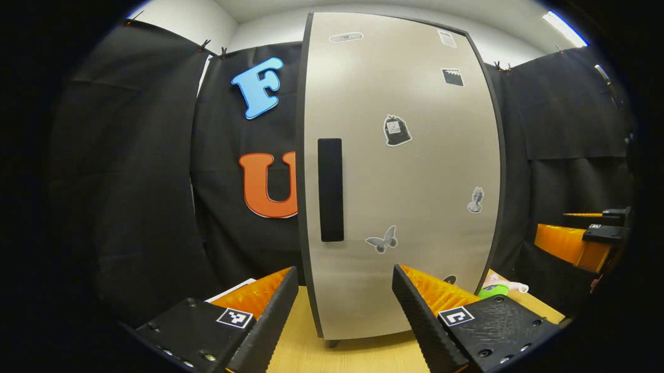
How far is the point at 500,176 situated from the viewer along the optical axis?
0.904 ft

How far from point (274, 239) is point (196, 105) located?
0.801 m

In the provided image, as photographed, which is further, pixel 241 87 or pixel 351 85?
pixel 241 87

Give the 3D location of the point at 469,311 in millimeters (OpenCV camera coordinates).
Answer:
(65, 71, 61)

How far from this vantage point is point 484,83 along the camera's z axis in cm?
25.5

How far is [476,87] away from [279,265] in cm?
90.4

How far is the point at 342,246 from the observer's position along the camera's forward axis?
0.959 feet

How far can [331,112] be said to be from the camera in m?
0.274

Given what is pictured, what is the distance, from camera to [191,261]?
2.201 ft

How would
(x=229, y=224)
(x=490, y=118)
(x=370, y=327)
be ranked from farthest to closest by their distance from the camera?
(x=229, y=224) → (x=370, y=327) → (x=490, y=118)

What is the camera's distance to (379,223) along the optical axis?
0.288 m

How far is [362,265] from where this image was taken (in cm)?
29.5

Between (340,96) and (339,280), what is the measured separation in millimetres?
334

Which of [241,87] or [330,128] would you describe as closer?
[330,128]

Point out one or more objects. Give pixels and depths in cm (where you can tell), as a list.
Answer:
- tall pale cabinet (399, 174): 28.1 cm
- light wooden table (356, 361)
- dark vertical handle (330, 189): 28.0 cm

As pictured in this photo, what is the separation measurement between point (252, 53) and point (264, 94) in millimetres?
342

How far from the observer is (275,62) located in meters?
0.749

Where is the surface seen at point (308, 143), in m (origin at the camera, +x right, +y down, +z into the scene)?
(-0.035, -0.069, 0.279)
